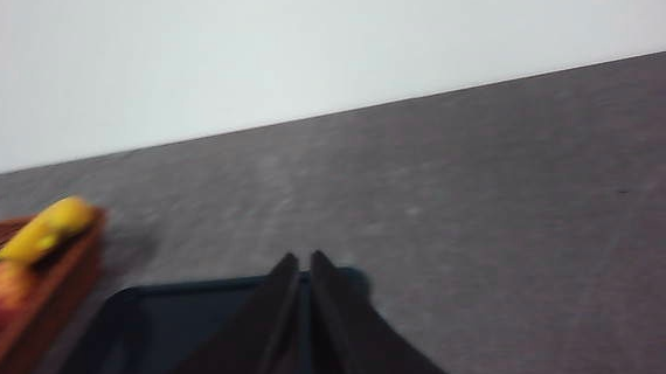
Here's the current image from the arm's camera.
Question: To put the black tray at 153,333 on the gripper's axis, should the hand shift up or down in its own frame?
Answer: down

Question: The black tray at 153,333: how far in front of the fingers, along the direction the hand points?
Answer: 277mm

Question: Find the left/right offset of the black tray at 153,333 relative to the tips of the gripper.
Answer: 133mm left

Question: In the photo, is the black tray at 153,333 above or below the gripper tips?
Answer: below

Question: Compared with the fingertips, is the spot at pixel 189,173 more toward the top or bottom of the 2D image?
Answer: top

